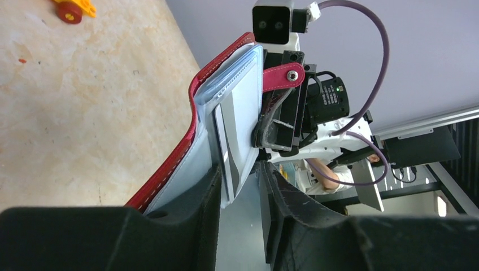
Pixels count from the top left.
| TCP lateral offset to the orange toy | left by 23.1 cm |
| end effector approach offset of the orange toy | 25.0 cm |
